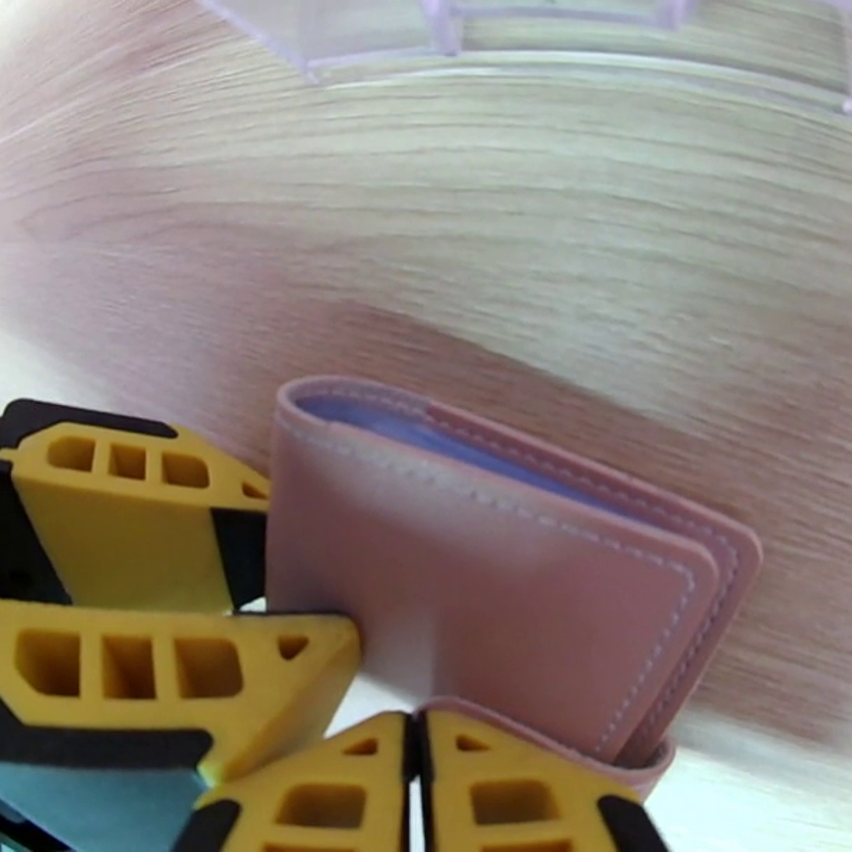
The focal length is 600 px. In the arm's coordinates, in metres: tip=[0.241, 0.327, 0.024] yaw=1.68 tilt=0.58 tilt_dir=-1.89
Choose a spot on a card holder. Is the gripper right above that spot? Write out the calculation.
Card holder: pixel (519, 580)
Going straight down, the gripper lands at: (479, 671)
Gap right in the image: about 0.011 m
Gap up in the image: about 0.030 m
Image right, in the arm's axes = (cos(yaw), sin(yaw)) = (cos(1.68), sin(1.68)) = (-0.109, 0.994)
Image up, in the arm's axes = (-sin(yaw), cos(yaw)) = (-0.994, -0.109)
Move = gap right * image right + gap up * image up = 0.011 * (-0.109, 0.994) + 0.030 * (-0.994, -0.109) = (-0.031, 0.008) m
New position = tip + move = (0.241, 0.327) + (-0.031, 0.008) = (0.210, 0.335) m
Distance to move = sqrt((-0.031)^2 + 0.008^2) = 0.032 m
Lined up (within 0.02 m)? 0.032 >= 0.02, so no
